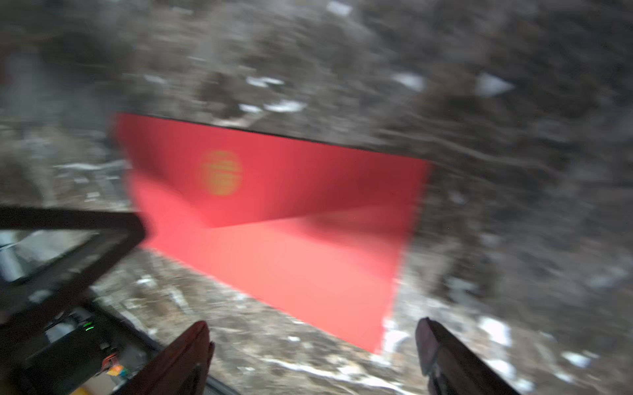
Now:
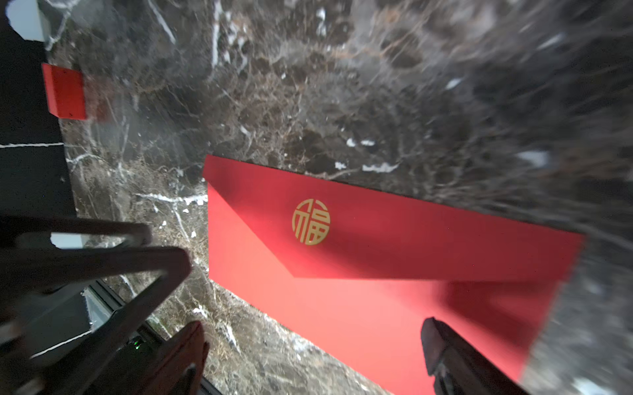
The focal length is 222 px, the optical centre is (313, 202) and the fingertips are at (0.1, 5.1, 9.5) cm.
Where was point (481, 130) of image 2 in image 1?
[369, 58]
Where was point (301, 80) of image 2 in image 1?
[204, 14]
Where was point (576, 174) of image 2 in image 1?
[444, 95]
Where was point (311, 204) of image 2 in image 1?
[222, 155]
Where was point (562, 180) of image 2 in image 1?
[435, 102]
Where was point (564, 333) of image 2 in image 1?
[436, 241]
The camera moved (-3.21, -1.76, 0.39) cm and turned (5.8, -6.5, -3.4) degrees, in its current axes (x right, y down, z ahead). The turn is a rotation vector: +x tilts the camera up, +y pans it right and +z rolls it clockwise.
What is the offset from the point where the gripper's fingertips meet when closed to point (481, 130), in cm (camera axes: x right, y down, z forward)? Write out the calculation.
In image 1: (369, 58)
Lens distortion: small
With the camera's turn undone = (369, 58) rotated by (-5.8, 6.5, 3.4) degrees = (400, 88)
Parallax in x = 400 − 481 = -81 px
Pixels from centre = 400 − 313 = 87 px
Depth = (focal length × move right − pixels from centre × move ahead) / parallax = (222 × (-3.21) − 87 × 0.39) / (-81) = (-712.62 − 33.93) / (-81) = -746.55 / (-81) = 9.2 cm
Right of the camera ≈ 7.0 cm
Down from the camera ≈ -2.8 cm
Offset = (right, down, depth) − fingertips = (7.0, -2.8, 9.2) − (0.1, 5.1, 9.5) = (6.9, -7.9, -0.3) cm
Between the fingers? no
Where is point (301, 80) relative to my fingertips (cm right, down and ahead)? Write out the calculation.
In image 1: (204, 14)
Lens distortion: small
With the camera's turn undone = (204, 14) rotated by (-5.8, 6.5, 3.4) degrees = (250, 52)
Parallax in x = 250 − 301 = -51 px
Pixels from centre = 250 − 313 = -63 px
Depth = (focal length × move right − pixels from centre × move ahead) / parallax = (222 × (-3.21) − (-63) × 0.39) / (-51) = (-712.62 − (-24.57)) / (-51) = -688.05 / (-51) = 13.5 cm
Right of the camera ≈ -0.7 cm
Down from the camera ≈ -7.0 cm
Offset = (right, down, depth) − fingertips = (-0.7, -7.0, 13.5) − (0.1, 5.1, 9.5) = (-0.8, -12.1, 4.0) cm
Between the fingers? no
